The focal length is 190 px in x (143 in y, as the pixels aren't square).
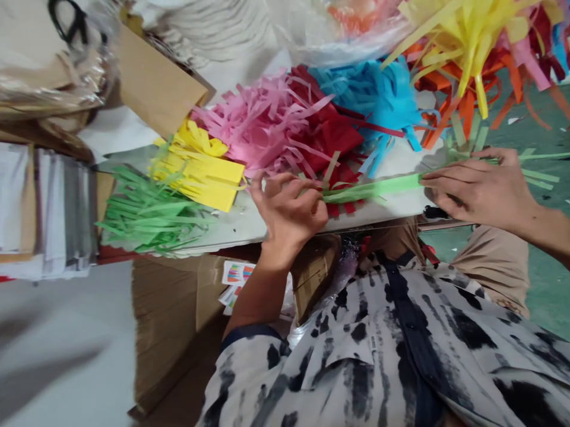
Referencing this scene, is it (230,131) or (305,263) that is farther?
(305,263)

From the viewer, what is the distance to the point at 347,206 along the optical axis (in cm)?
31.1

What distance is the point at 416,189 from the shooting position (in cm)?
26.5

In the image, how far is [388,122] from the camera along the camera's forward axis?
0.268m

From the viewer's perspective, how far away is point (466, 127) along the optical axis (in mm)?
226

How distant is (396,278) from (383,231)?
218 mm

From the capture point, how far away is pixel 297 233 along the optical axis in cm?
27.3

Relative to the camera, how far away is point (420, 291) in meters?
0.298

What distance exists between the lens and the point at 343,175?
0.315 m

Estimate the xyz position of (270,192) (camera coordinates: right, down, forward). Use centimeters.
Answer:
(-1.7, -3.6, 26.2)

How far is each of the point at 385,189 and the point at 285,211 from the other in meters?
0.175

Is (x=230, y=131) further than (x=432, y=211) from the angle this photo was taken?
Yes

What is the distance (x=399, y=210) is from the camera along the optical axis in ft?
0.913

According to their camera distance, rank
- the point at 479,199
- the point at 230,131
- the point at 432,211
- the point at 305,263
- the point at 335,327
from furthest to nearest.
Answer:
1. the point at 305,263
2. the point at 230,131
3. the point at 335,327
4. the point at 432,211
5. the point at 479,199

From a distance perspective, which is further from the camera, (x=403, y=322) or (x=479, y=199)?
(x=403, y=322)

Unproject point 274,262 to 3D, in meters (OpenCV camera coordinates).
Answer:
(-0.013, 0.096, 0.291)

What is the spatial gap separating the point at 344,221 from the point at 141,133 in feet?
1.751

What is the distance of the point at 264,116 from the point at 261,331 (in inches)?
17.49

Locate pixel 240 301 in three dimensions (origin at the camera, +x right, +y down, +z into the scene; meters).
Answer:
(-0.065, 0.184, 0.322)

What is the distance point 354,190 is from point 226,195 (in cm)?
24.1

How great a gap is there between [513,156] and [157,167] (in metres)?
0.625

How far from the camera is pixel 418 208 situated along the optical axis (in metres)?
0.266

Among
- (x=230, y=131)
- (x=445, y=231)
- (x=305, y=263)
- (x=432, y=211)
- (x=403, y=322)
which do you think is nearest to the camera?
(x=403, y=322)
